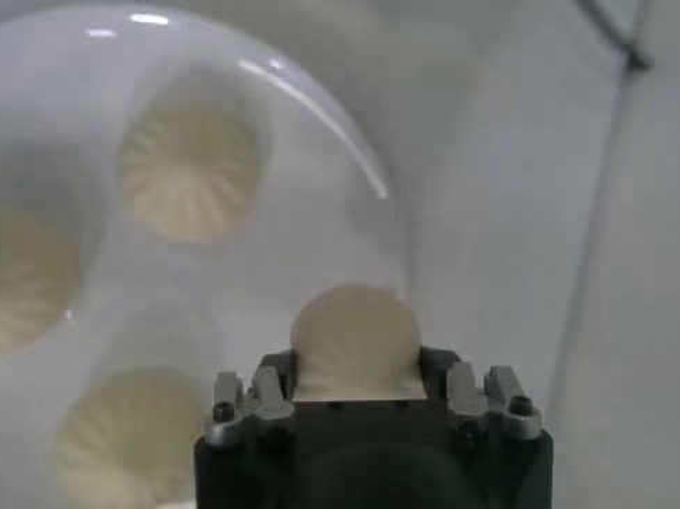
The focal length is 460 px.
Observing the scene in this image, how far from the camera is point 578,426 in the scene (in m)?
0.358

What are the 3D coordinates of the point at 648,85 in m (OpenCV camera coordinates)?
(0.237, -0.130, 0.345)

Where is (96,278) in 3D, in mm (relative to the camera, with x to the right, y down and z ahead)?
(-138, 14, 258)

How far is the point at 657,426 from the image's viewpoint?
354 millimetres

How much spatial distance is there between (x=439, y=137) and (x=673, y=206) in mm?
201

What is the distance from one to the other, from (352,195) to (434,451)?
178 millimetres

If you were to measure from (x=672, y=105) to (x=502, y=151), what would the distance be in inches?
5.81

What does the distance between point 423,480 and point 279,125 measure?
21.0 cm

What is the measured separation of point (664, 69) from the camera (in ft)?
1.129

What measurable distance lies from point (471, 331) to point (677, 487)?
0.222 meters

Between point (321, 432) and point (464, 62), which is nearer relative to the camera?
point (321, 432)

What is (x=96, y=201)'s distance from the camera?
255mm

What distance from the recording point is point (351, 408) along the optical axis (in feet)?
0.535

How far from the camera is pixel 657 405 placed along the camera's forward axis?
355mm

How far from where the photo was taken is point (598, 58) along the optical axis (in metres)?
0.337

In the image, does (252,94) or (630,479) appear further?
(630,479)

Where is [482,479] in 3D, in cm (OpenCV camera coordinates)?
(4.3, 6.8, 13.6)

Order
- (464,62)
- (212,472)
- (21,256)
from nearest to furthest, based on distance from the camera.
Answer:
1. (212,472)
2. (21,256)
3. (464,62)

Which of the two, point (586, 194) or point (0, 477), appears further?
point (586, 194)

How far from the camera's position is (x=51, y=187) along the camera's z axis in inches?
9.78

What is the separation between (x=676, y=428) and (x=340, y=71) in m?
0.374

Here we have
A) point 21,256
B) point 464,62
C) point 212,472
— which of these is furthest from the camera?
point 464,62

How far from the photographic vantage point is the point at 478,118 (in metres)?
0.317
